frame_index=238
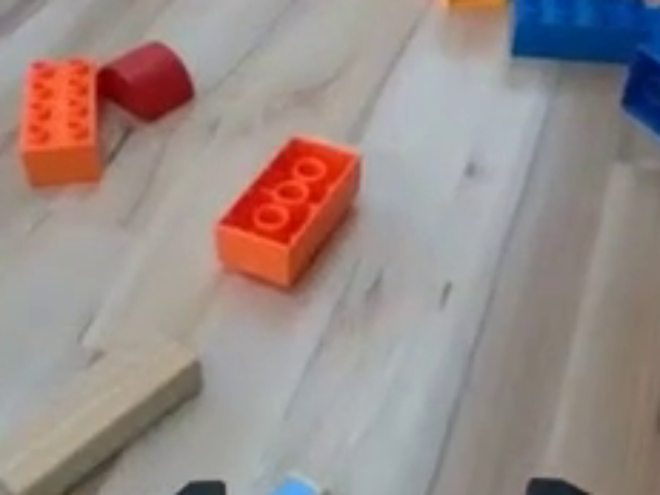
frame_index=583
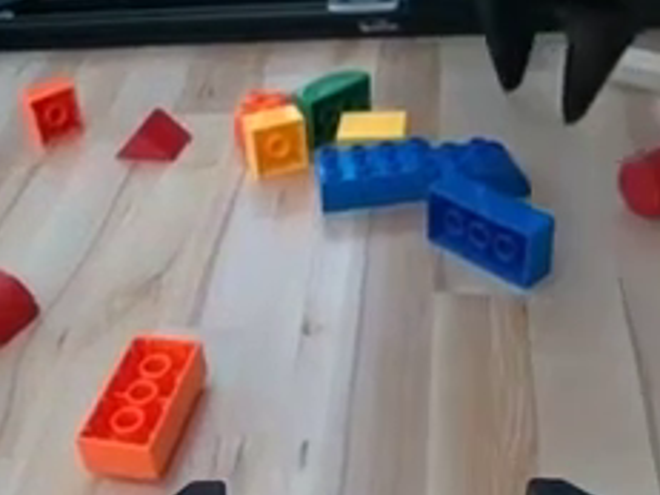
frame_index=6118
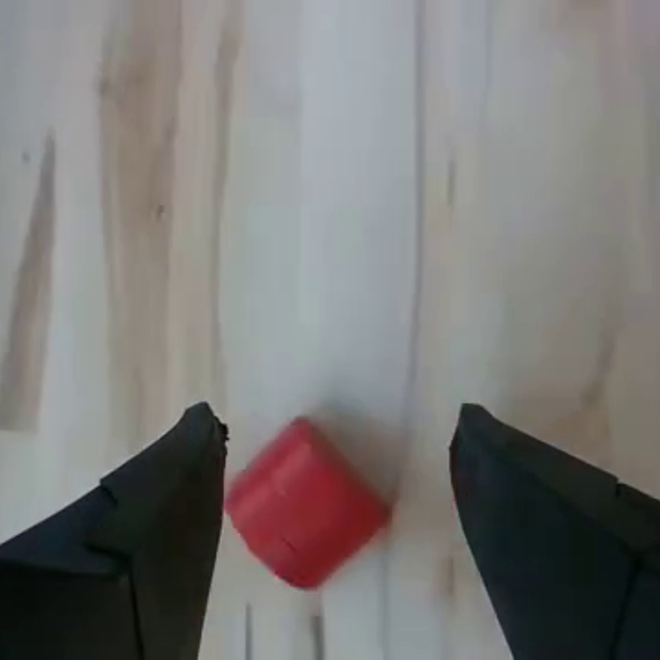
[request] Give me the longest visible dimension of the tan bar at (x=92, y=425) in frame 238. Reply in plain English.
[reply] Measured along its longest side, the tan bar at (x=92, y=425) in frame 238 is about 7.6 cm.
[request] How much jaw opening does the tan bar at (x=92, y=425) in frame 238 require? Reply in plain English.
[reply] The estimated width of the tan bar at (x=92, y=425) in frame 238 is 3.0 cm.
